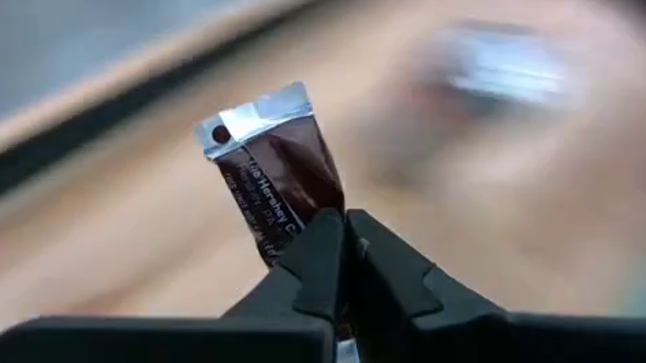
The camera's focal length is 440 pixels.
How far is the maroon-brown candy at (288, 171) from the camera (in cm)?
11.0
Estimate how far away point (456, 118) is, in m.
0.367
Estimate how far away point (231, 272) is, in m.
0.272
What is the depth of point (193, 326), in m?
0.036
